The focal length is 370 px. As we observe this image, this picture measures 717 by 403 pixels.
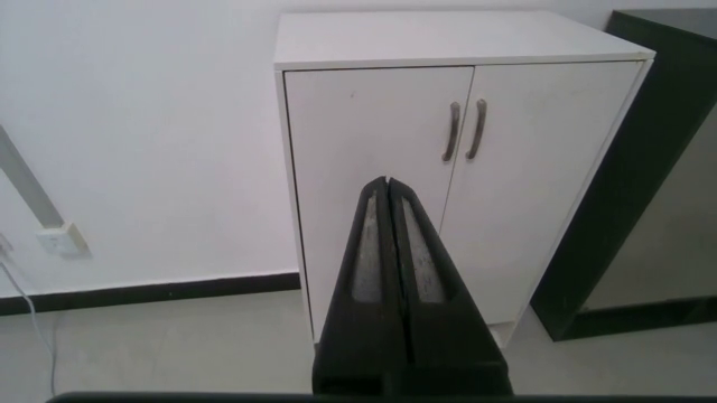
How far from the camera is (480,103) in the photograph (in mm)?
483

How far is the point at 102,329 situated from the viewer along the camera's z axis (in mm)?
969

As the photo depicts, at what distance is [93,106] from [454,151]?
2.188 feet

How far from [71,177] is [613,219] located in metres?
1.129

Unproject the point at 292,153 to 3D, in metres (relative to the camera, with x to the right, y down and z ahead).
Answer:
(-0.085, -0.069, 0.481)

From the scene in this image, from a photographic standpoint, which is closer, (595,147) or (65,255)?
(595,147)

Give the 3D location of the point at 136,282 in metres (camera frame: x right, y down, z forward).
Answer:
(-0.600, 0.206, 0.983)

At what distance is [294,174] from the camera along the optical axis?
19.48 inches

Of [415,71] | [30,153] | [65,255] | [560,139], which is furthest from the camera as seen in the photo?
[65,255]

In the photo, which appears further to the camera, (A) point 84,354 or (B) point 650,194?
(A) point 84,354

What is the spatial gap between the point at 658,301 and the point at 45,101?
1.449m

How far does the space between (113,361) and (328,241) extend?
735mm

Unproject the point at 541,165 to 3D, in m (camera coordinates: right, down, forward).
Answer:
(0.290, -0.065, 0.573)

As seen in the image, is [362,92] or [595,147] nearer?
[362,92]

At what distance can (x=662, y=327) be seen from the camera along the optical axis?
102.5 centimetres

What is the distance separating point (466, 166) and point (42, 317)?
117.4 cm

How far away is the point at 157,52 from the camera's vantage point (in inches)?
25.26

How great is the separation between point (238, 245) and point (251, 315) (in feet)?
0.681

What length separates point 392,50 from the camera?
449 millimetres

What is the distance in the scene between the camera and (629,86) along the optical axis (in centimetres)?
51.0

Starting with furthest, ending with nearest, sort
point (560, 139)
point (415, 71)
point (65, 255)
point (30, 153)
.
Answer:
point (65, 255), point (30, 153), point (560, 139), point (415, 71)

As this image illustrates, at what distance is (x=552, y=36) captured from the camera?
21.17 inches

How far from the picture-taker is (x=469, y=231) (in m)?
0.644
